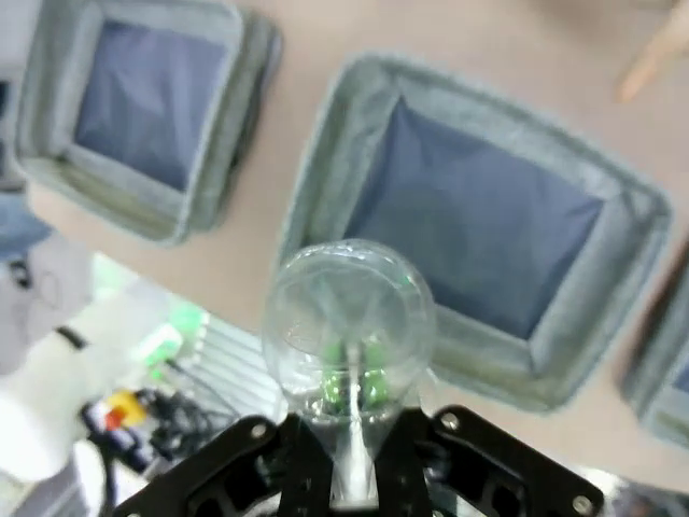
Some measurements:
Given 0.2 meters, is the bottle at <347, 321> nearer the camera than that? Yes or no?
yes
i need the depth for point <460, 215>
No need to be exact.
0.33 meters
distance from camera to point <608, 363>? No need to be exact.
0.34 meters
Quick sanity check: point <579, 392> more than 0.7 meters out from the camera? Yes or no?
no
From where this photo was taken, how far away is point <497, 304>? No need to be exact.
0.35 meters
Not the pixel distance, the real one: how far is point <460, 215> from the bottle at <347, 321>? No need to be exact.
0.25 meters
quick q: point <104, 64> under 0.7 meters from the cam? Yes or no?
yes
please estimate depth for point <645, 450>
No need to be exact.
0.36 meters
